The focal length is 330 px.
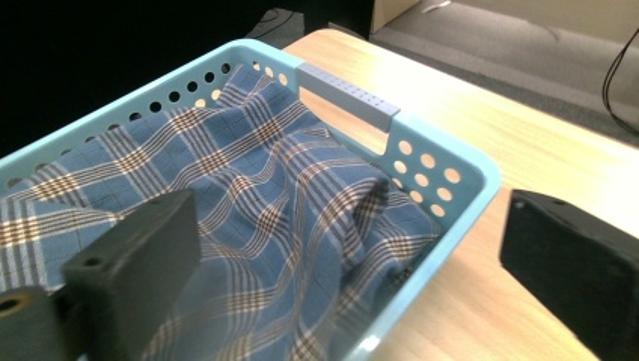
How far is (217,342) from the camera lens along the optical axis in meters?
0.158

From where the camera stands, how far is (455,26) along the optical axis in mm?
1627

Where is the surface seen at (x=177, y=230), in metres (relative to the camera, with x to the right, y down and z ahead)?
(-0.030, 0.011, 0.069)

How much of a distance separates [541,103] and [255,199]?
1399 millimetres

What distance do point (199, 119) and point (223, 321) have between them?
0.126m

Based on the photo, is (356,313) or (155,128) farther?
(155,128)

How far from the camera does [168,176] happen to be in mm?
209

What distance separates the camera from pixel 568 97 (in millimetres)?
1247

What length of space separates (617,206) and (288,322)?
0.245 metres

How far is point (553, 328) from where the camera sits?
183mm

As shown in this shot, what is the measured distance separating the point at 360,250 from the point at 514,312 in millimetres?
122

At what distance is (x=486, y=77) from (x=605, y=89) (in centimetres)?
39.2

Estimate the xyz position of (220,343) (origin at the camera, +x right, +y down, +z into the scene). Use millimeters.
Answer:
(-47, 79, 157)

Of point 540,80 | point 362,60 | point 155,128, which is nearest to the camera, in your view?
point 155,128

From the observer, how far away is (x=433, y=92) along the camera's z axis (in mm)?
324

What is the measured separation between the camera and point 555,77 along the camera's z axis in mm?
1324

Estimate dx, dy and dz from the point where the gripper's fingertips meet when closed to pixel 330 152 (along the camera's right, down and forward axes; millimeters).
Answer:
(-3, -21, 57)

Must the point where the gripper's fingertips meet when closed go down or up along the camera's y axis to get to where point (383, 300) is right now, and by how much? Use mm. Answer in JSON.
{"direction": "down", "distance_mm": 44}

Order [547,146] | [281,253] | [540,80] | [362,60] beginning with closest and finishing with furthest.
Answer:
[281,253], [547,146], [362,60], [540,80]

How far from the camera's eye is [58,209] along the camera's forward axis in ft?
0.475

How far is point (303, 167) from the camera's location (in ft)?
0.524

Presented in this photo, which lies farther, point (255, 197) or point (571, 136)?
point (571, 136)

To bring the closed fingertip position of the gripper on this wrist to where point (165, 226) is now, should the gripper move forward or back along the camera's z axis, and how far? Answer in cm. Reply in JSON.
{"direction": "back", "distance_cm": 4.8}

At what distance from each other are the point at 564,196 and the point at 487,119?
0.301 feet

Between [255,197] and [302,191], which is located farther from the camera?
[255,197]

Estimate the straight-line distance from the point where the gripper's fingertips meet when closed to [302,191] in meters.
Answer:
0.043

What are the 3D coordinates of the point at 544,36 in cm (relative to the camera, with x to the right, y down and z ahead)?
(105.0, -66.7, 151.0)
